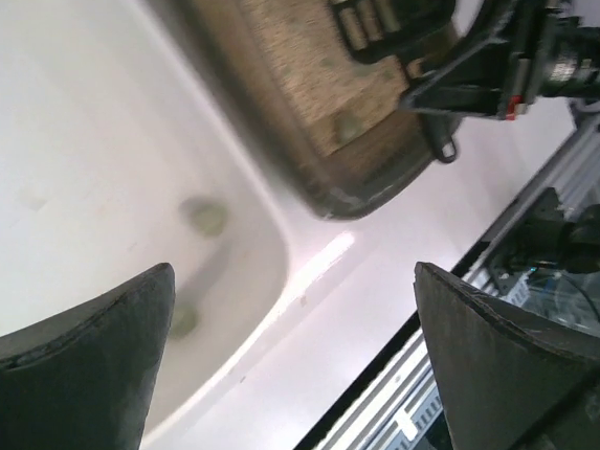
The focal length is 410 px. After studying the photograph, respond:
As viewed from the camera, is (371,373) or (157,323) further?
(371,373)

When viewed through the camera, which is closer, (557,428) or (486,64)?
(557,428)

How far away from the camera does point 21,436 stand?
68mm

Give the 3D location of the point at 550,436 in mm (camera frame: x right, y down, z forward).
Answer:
(44, 37, 71)

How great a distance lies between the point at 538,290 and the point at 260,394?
0.497m

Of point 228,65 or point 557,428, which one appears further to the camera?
point 228,65

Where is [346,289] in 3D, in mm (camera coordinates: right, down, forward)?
(54, 75, 477)

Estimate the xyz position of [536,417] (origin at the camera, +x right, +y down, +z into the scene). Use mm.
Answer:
(43, 35, 74)

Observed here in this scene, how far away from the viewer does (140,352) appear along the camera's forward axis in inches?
4.63

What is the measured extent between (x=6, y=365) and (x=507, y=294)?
0.668 m

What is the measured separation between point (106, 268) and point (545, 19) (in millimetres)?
406

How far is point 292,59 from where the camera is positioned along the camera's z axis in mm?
396

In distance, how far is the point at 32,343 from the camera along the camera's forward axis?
3.07 inches

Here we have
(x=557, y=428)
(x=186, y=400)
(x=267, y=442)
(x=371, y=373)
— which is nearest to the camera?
(x=557, y=428)

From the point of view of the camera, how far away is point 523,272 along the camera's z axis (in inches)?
24.82

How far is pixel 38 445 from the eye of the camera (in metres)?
0.073

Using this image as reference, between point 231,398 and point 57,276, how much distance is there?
0.670ft

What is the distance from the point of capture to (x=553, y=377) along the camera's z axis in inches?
2.71

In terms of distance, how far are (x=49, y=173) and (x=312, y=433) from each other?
383mm

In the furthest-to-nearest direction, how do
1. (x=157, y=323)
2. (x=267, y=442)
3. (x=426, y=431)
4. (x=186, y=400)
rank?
(x=426, y=431) → (x=267, y=442) → (x=186, y=400) → (x=157, y=323)

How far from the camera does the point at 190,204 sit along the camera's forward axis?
378 millimetres

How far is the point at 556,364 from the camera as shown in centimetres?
6.8

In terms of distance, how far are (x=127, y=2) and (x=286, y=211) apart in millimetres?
237
